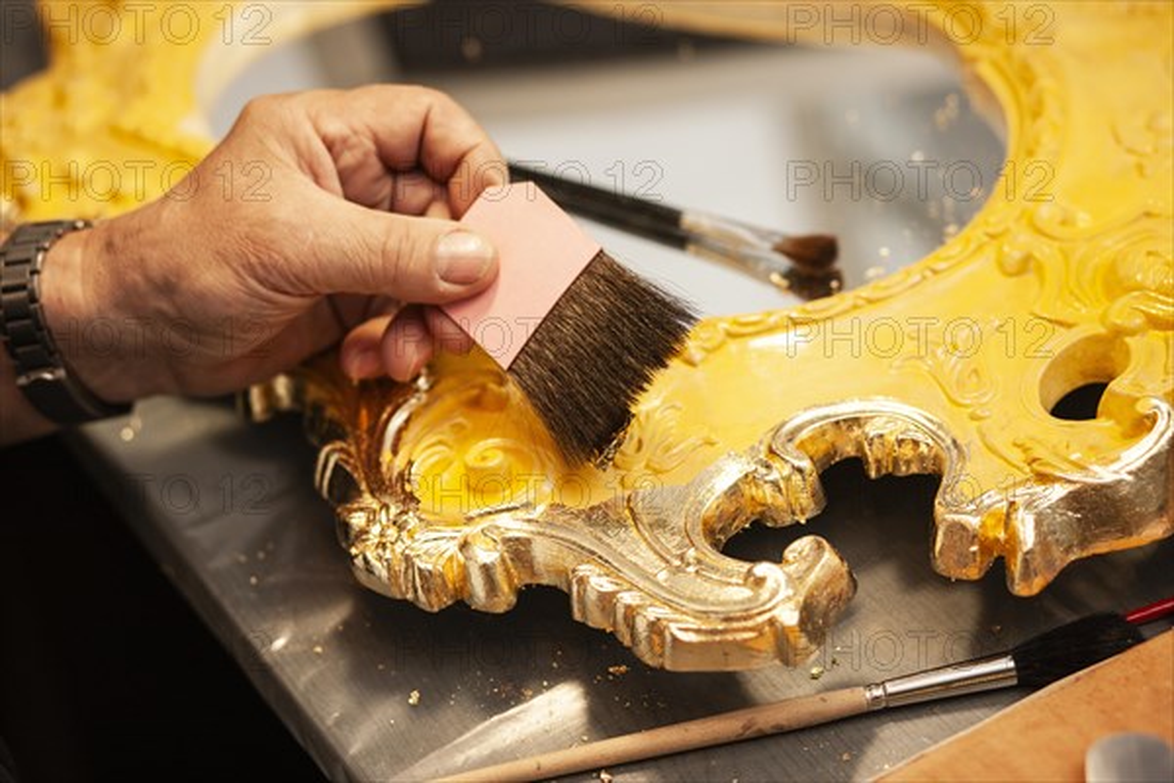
Estimate the camera's range to the spot at 143,351. Don't use digits.

seventy-four centimetres

What distance separates the spot at 507,278 from the black brush bristle seen at 599,355? Don't use digits.

four centimetres

What's the z-distance of the black brush bristle seen at 599,355 from the camera? Don't use digits.

sixty-seven centimetres

Report the depth value at the wooden brush handle seen at 609,206. Don't use digits.

eighty centimetres

How far back from the lens is the gilding brush seen at 697,233? Don't use digits.

seventy-eight centimetres

Please tell me the depth of the spot at 507,278 as seen from the camera. Don't use digits.

sixty-eight centimetres

i need the depth for the spot at 486,476
Don't use digits.

sixty-eight centimetres

